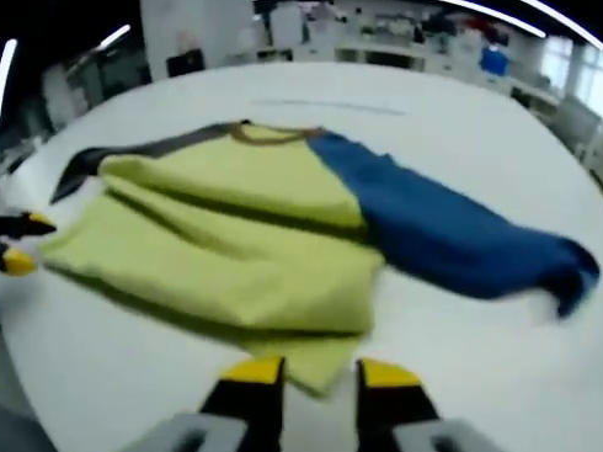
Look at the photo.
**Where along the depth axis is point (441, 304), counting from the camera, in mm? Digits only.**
139

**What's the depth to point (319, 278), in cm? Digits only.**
15.2

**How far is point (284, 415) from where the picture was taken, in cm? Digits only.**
10.1

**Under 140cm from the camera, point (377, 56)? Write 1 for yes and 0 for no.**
0

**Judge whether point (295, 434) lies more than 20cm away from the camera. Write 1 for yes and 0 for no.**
0

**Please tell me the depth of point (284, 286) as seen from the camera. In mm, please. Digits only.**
153

